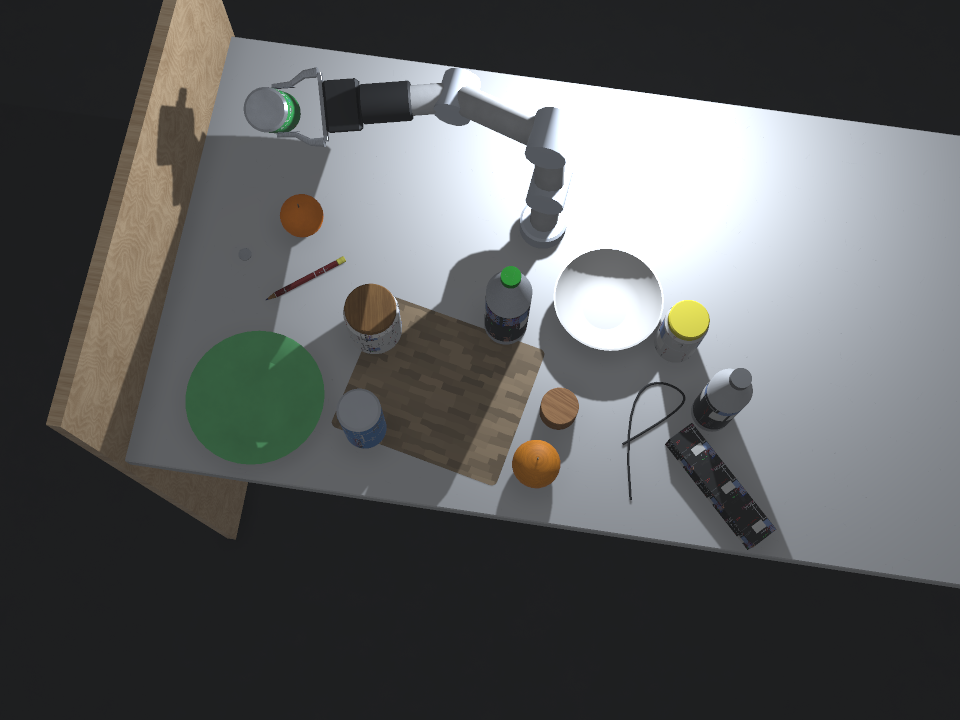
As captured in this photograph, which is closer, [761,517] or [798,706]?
[761,517]

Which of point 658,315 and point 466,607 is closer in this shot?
point 658,315

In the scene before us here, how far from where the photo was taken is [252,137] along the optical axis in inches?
71.83

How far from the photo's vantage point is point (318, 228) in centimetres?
174.3

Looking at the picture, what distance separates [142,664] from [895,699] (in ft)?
5.549

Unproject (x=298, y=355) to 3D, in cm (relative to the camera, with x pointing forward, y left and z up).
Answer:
(169.5, 29.0, 0.7)

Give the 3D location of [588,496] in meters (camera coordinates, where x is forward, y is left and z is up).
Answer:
(1.648, -0.169, -0.212)

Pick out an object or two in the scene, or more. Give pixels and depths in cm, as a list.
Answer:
- box (720, 486): 161.8 cm
- bowl (608, 298): 174.1 cm

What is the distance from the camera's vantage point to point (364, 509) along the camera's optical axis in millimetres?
2487

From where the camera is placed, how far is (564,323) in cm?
169.0

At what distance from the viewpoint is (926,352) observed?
172.5 cm

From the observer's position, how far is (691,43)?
2872mm

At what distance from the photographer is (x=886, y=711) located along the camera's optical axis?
7.771 ft

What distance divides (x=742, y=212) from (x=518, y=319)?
46.7cm

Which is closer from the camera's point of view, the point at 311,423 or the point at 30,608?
the point at 311,423

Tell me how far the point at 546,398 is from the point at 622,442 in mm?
141

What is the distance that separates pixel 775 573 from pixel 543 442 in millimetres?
1089

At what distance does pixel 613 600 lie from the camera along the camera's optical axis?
2432 mm
